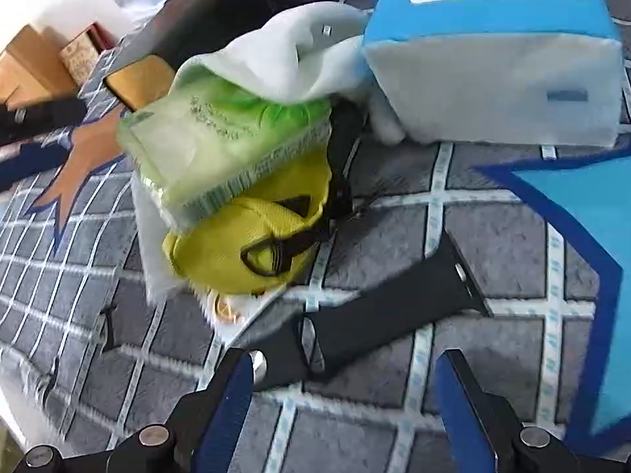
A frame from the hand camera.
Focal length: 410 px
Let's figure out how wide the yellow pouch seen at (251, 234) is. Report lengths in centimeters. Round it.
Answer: 4 cm
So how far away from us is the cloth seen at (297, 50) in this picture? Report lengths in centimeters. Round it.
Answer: 14 cm
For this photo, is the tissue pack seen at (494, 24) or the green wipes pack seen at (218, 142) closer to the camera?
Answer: The tissue pack
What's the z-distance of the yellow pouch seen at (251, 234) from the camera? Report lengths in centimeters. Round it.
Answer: 14 cm
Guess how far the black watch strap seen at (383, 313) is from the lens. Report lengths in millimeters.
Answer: 138 mm
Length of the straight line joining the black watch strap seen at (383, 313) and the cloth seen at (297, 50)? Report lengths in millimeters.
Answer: 102 mm
